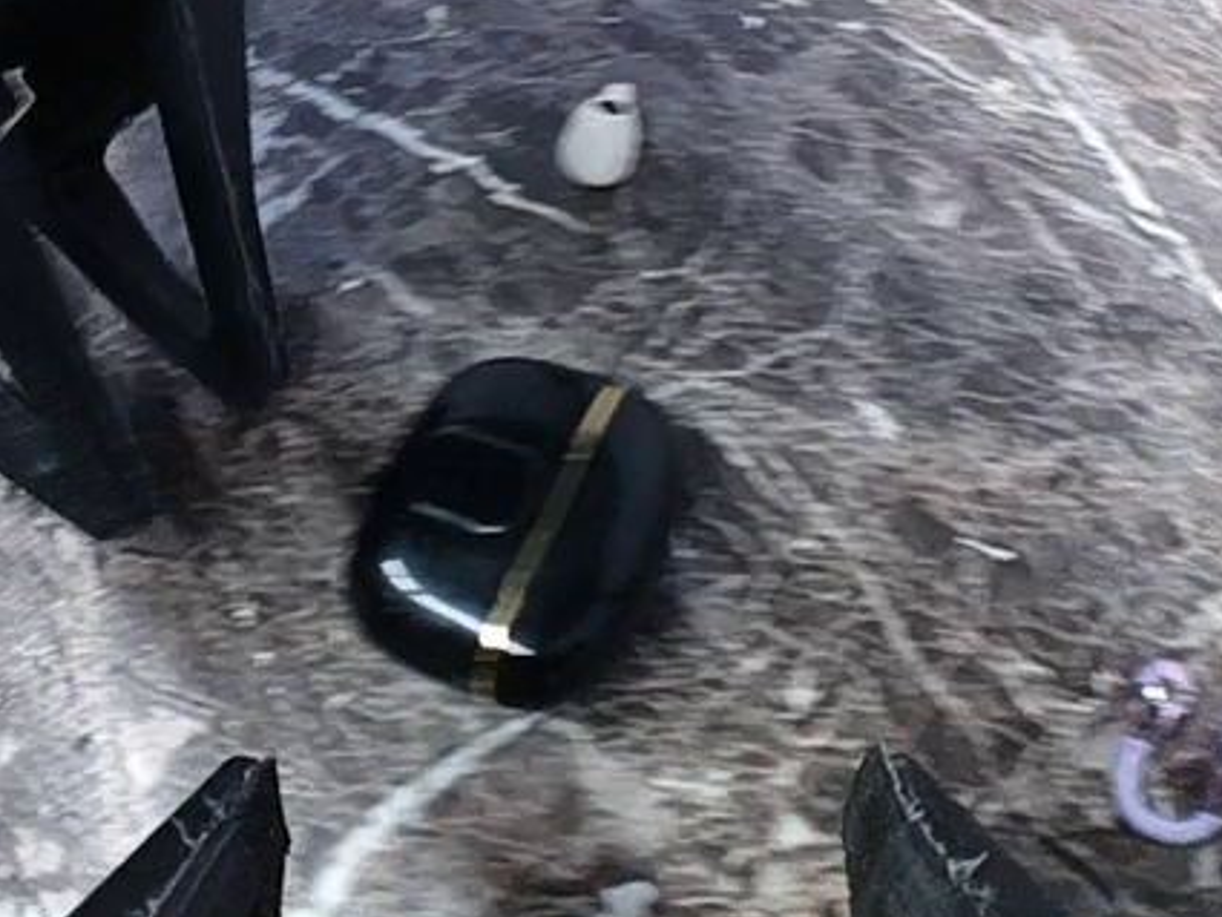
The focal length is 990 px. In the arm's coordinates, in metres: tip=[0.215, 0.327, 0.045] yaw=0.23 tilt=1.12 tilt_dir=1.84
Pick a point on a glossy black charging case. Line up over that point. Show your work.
Glossy black charging case: at (510, 556)
Going straight down, the gripper lands at: (593, 857)
Error right in the picture ≈ -0.009 m
Error up in the picture ≈ 0.038 m
Picture right, in the arm's axes = (cos(yaw), sin(yaw)) = (cos(0.23), sin(0.23)) = (0.974, 0.228)
Picture up, in the arm's axes = (-sin(yaw), cos(yaw)) = (-0.228, 0.974)
Move = error right × picture right + error up × picture up = -0.009 × (0.974, 0.228) + 0.038 × (-0.228, 0.974) = (-0.017, 0.035) m
Goal = tip + move = (0.215, 0.327) + (-0.017, 0.035) = (0.198, 0.362) m
Length of the move = √((-0.017)² + 0.035²) = 0.039 m
Lined up already (within 0.02 m)? 0.039 ≥ 0.02, so no
